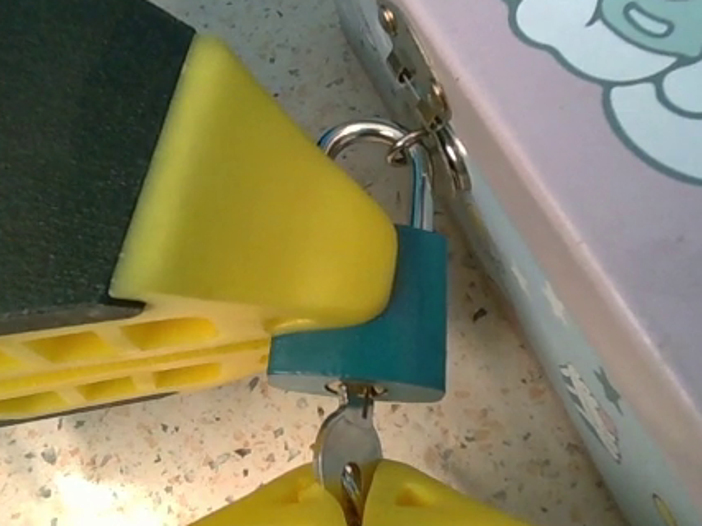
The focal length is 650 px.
Toward the padlock, does the tin seen at [676, 189] need to move up or down in the image?
[A] down
[B] up
-> A
Pretend the robot grabs the tin seen at [676, 189] and brings it to the padlock. Does the gripper carry it left or right in the frame?
[A] left
[B] right
-> A
Is the key to the right of the tin seen at [676, 189] or to the left of it, in the image?
[A] left
[B] right
-> A
Relative to the key, is the padlock up or down in the image?
[A] down
[B] up
-> B
